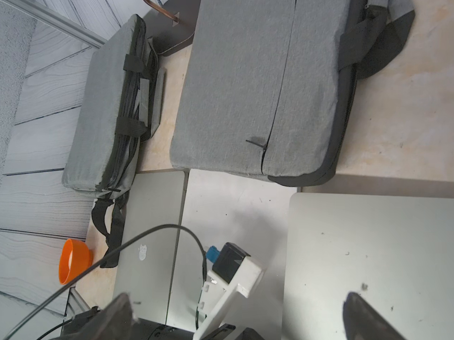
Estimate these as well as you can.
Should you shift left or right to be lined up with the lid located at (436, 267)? That's right.
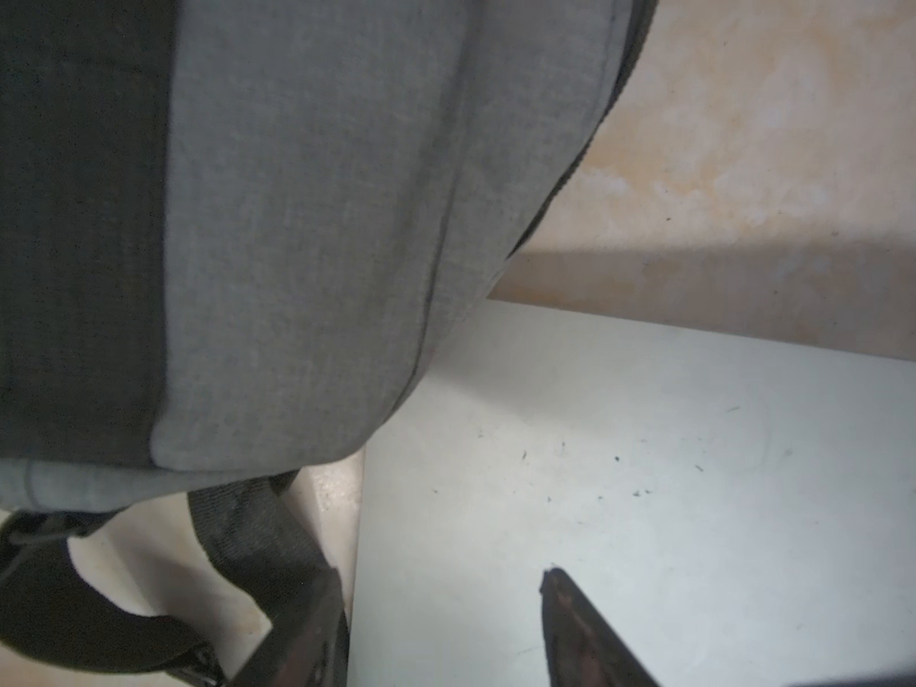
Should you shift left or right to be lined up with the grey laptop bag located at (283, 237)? That's left.
